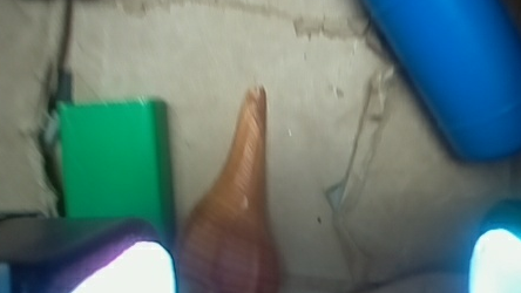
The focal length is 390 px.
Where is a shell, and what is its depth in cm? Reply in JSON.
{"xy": [234, 216], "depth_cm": 12.1}
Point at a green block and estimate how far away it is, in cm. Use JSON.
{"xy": [116, 157], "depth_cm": 12.1}
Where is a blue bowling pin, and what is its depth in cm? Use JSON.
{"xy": [438, 28], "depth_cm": 10.8}
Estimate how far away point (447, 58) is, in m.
0.109
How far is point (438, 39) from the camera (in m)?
0.109
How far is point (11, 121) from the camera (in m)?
0.130
